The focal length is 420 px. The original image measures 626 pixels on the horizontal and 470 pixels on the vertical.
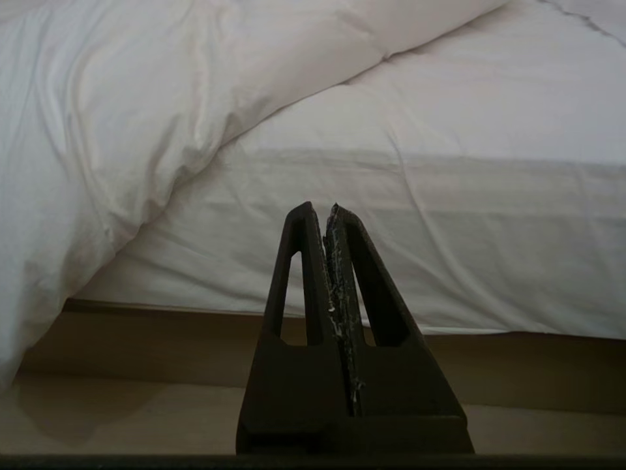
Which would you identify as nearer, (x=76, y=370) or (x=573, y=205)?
(x=573, y=205)

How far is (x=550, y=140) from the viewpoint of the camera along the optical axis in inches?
17.25

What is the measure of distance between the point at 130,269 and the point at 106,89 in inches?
8.89

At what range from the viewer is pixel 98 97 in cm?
43.0

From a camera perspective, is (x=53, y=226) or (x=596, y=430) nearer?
(x=53, y=226)

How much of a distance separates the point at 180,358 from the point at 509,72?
71.9cm

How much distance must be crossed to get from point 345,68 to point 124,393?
28.85 inches

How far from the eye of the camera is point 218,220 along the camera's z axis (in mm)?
489

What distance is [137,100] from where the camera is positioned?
16.99 inches

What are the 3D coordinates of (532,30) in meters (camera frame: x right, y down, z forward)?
(0.382, -0.357, 0.742)

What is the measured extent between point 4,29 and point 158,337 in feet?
1.708

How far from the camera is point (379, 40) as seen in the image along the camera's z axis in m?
0.563

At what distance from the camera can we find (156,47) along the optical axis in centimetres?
46.1

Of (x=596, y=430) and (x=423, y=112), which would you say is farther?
(x=596, y=430)

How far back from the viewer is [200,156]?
1.445 feet

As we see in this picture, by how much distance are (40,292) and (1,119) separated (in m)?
0.190

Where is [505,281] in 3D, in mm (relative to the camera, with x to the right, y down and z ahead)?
(221, 53, 490)

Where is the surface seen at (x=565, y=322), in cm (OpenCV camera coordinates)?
(30.6, 10.6, 51.9)

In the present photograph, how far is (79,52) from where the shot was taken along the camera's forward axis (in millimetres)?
457

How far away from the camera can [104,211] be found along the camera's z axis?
43.2cm

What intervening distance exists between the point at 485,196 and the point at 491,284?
0.375ft
